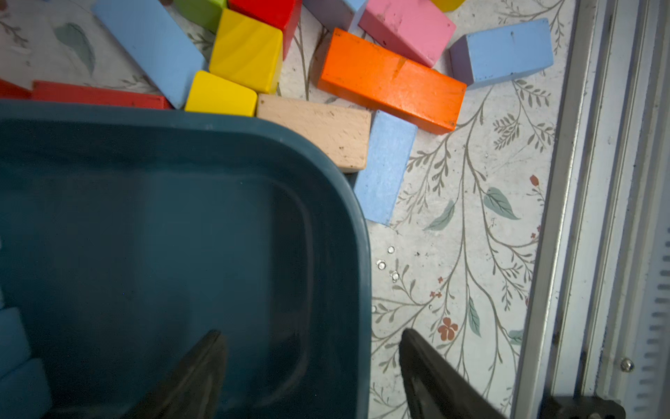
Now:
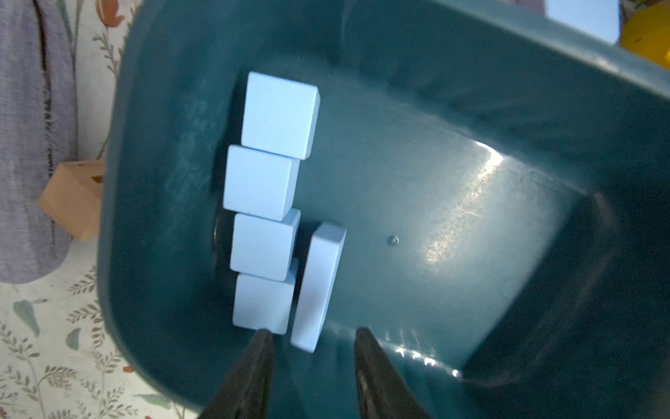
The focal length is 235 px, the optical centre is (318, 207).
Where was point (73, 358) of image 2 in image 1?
out of view
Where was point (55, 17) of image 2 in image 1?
out of view
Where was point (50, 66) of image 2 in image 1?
out of view
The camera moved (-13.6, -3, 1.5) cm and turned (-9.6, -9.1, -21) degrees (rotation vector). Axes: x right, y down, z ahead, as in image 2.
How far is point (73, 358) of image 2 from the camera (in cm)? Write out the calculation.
Match in image 1: out of view, so can't triangulate
Depth by eye ≈ 19.0 cm
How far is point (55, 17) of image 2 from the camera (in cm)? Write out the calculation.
Match in image 1: out of view, so can't triangulate
Depth by eye ≈ 11.5 cm
